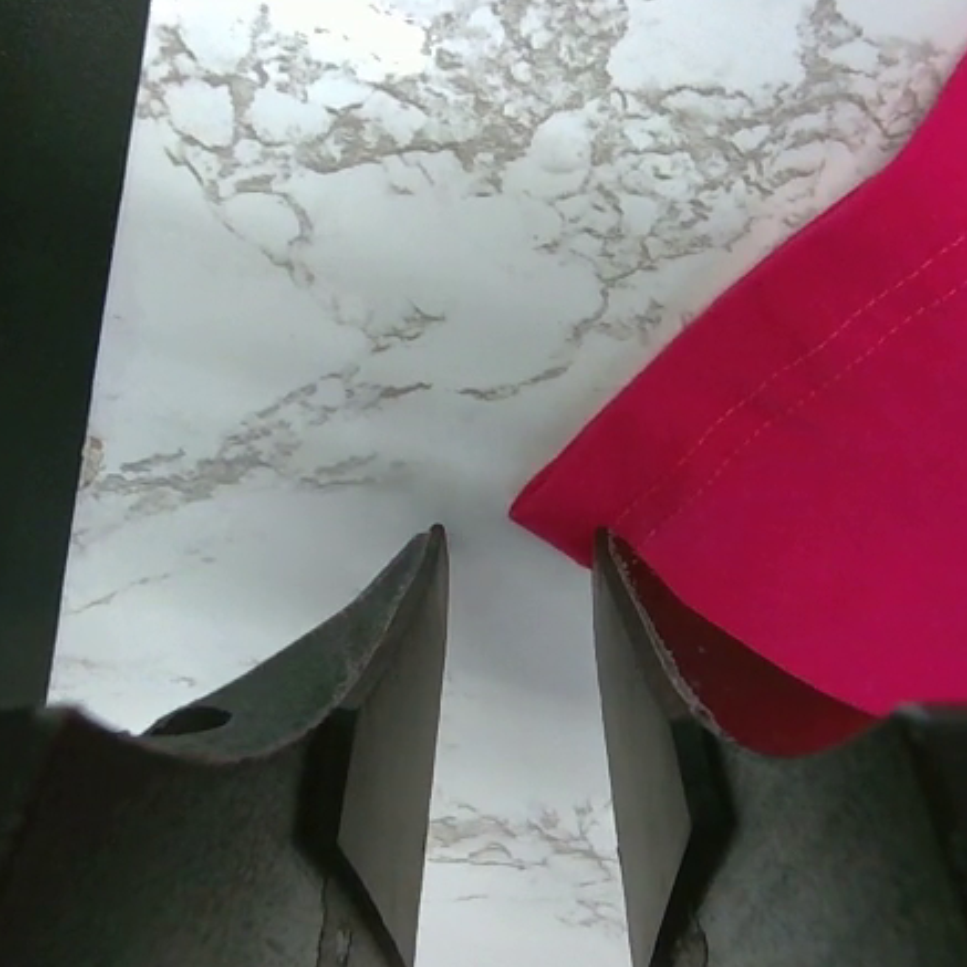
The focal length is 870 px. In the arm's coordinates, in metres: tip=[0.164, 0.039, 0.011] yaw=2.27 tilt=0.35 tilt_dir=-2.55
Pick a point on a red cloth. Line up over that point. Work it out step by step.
Red cloth: pixel (932, 461)
Where the gripper would land: (514, 549)
Error right in the picture ≈ 0.072 m
Error up in the picture ≈ 0.017 m
Picture right, in the arm's axes = (cos(yaw), sin(yaw)) = (cos(2.27), sin(2.27)) = (-0.644, 0.765)
Picture up, in the arm's axes = (-sin(yaw), cos(yaw)) = (-0.765, -0.644)
Move = error right × picture right + error up × picture up = 0.072 × (-0.644, 0.765) + 0.017 × (-0.765, -0.644) = (-0.059, 0.044) m
New position = tip + move = (0.164, 0.039) + (-0.059, 0.044) = (0.105, 0.083) m
Length of the move = √((-0.059)² + 0.044²) = 0.074 m
Already lined up (within 0.02 m)? 0.074 ≥ 0.02, so no
